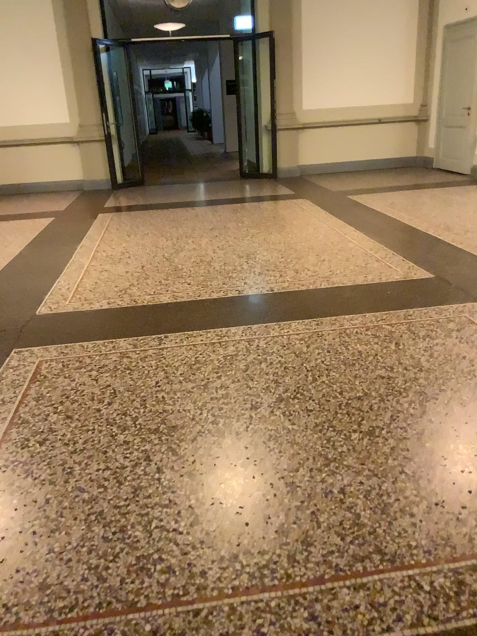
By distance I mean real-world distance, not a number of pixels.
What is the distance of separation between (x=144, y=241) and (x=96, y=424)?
117 inches

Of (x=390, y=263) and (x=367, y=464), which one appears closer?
(x=367, y=464)

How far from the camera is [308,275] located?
3854 millimetres

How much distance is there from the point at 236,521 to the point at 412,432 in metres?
0.79

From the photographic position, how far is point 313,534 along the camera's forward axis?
5.10 feet

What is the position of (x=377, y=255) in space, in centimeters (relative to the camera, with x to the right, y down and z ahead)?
(113, -44, 425)

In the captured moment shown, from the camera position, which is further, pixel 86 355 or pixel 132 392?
pixel 86 355

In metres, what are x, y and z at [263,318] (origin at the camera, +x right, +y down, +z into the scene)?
(0.15, 0.04, 3.14)

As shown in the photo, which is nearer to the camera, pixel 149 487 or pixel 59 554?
pixel 59 554

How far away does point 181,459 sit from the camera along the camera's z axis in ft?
6.30

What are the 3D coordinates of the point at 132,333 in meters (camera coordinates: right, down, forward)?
(-0.61, 0.13, 3.05)

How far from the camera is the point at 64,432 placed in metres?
2.12

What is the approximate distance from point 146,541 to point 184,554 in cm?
13

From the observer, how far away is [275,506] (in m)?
1.67

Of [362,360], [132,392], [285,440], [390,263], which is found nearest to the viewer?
[285,440]

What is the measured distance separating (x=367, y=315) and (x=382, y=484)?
58.6 inches

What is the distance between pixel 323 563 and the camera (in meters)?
1.46

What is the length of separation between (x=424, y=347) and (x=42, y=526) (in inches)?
75.1

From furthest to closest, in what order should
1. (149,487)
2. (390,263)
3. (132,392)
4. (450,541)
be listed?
(390,263) > (132,392) > (149,487) > (450,541)

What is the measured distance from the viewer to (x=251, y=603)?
4.45ft

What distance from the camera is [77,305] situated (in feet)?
11.6

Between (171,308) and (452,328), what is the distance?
1.66 metres

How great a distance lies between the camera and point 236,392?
235 centimetres
